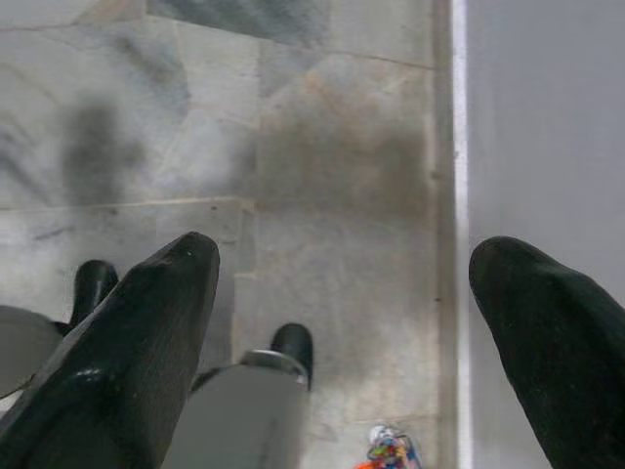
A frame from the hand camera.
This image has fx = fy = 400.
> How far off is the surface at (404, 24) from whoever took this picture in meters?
About 0.648 m
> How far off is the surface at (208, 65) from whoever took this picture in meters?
About 0.648 m
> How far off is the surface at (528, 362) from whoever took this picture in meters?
About 0.076 m
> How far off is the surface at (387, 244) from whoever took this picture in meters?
About 0.622 m
